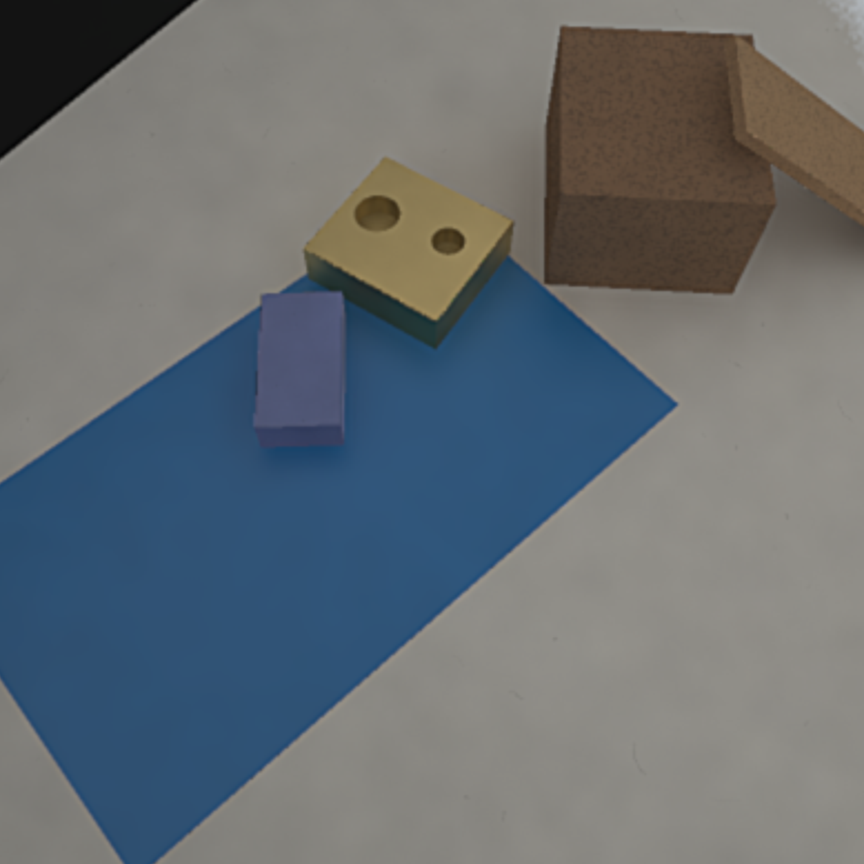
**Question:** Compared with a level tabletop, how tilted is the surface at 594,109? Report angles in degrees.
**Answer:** About 0 deg.

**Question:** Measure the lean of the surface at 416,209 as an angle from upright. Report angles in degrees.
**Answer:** About 90 deg.

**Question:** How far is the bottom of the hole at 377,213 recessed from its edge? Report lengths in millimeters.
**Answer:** About 15 mm.

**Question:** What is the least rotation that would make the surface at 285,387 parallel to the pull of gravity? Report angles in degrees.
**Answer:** About 90 deg.

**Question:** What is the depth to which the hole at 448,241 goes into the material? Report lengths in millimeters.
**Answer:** About 13 mm.

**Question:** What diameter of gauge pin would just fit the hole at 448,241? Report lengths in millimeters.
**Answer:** About 19 mm.

